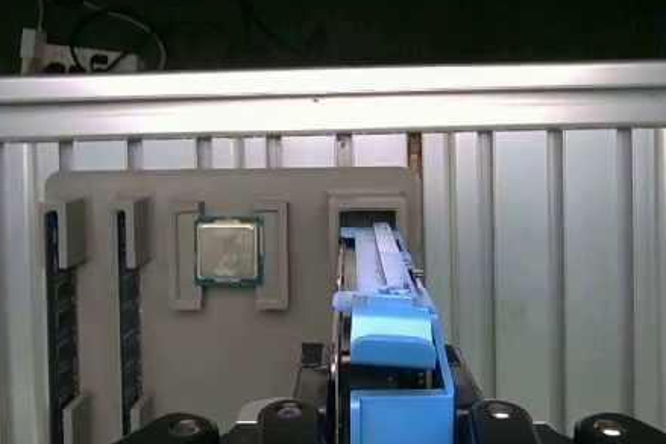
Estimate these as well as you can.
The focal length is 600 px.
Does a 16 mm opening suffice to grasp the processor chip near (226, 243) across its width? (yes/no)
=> no
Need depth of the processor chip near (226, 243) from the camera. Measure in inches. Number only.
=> 12.7
